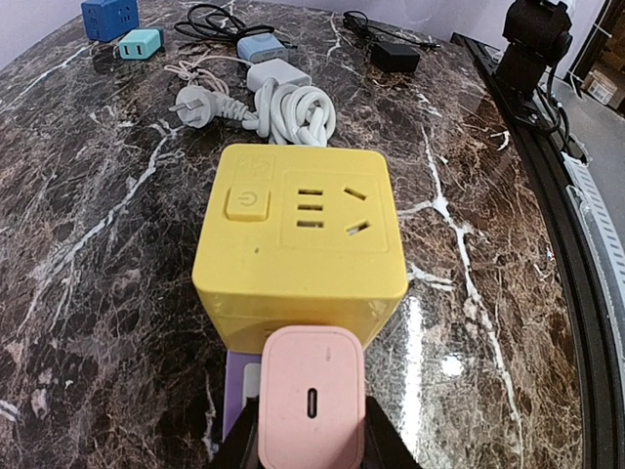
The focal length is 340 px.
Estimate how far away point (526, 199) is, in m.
0.260
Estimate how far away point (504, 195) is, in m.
0.258
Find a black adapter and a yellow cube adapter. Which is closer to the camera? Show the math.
Black adapter: at (392, 58), depth ≈ 33.9 cm
Yellow cube adapter: at (300, 246), depth ≈ 9.2 cm
Comparison: 9.2 < 33.9
Answer: yellow cube adapter
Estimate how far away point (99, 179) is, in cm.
21.3
